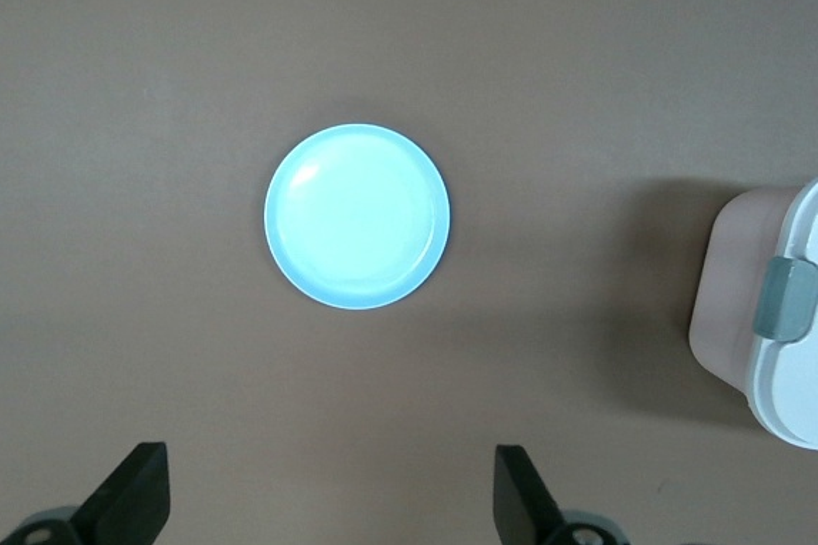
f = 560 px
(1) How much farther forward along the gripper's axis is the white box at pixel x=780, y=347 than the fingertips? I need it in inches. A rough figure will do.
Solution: Around 11 inches
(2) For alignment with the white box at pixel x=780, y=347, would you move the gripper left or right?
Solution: Right
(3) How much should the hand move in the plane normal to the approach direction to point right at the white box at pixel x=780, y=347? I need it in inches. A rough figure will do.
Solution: Right by 13 inches; down by 1 inch
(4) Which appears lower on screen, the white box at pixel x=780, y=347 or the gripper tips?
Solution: The gripper tips
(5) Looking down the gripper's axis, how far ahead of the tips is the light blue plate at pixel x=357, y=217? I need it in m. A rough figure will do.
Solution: Around 0.41 metres
